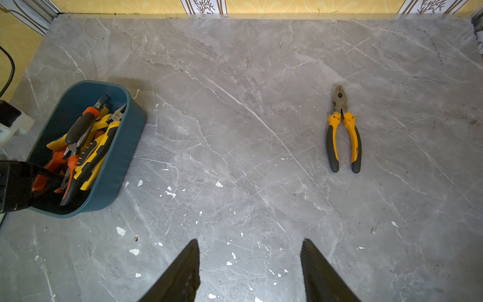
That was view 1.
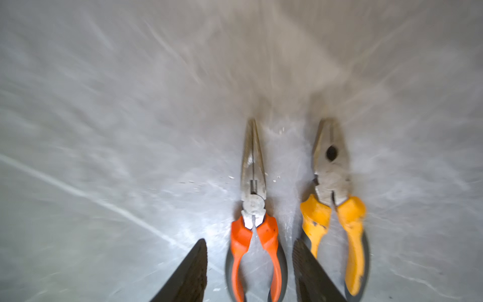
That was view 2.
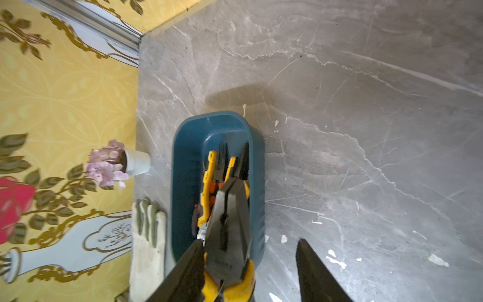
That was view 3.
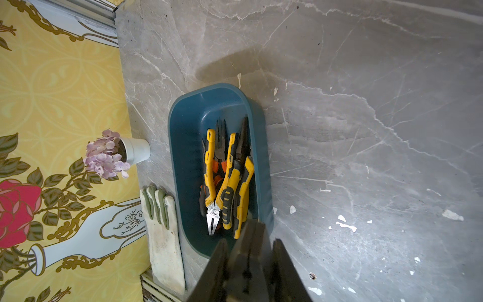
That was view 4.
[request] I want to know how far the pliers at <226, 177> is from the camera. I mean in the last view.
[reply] about 266 millimetres
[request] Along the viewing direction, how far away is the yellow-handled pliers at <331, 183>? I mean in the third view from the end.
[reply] about 117 millimetres
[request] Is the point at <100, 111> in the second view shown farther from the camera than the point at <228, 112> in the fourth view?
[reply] no
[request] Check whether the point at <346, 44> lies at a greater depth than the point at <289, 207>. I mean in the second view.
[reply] no
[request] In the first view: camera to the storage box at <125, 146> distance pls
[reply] about 342 millimetres
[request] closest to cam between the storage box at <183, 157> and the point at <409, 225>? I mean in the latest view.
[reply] the point at <409, 225>
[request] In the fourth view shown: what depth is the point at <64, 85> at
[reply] about 397 millimetres
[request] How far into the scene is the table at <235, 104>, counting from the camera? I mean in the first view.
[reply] about 379 millimetres
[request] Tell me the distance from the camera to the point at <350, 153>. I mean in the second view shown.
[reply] about 129 millimetres
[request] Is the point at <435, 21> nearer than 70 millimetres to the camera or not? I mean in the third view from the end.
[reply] no
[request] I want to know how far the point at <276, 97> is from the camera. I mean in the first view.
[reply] about 372 millimetres
